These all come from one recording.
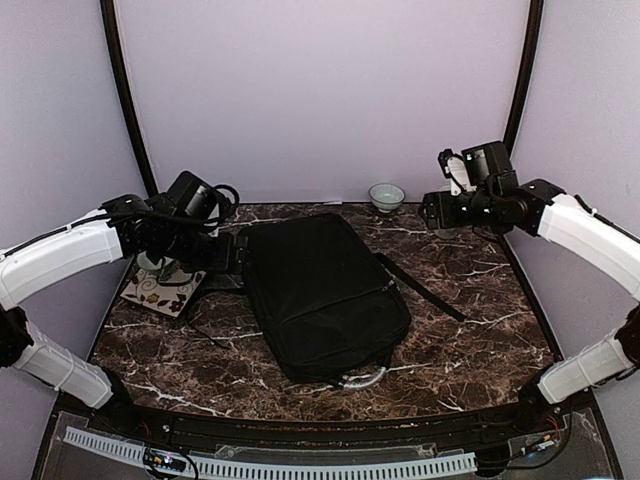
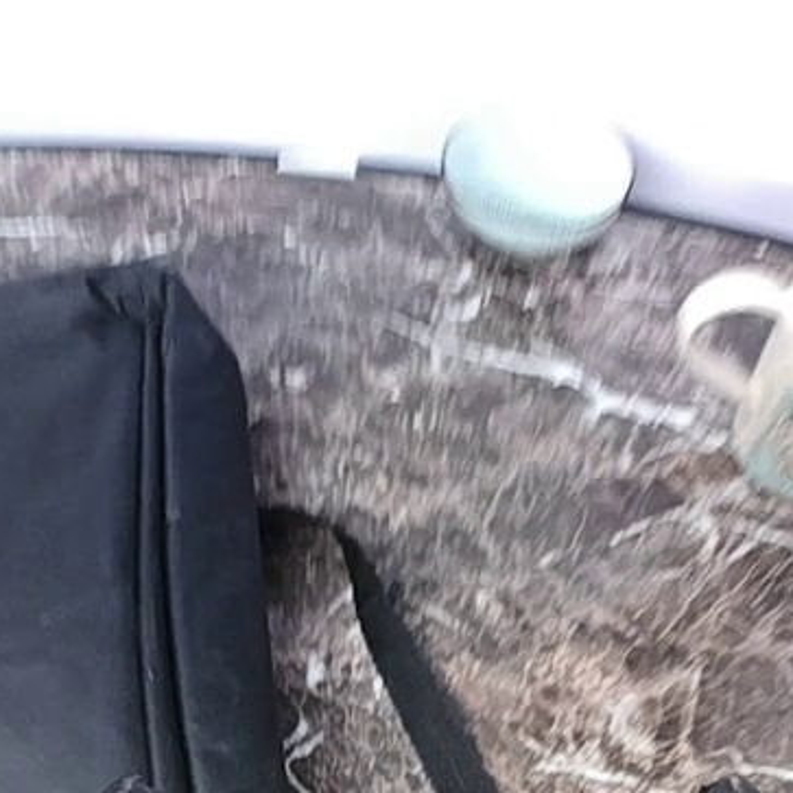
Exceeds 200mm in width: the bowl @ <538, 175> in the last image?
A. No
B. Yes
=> A
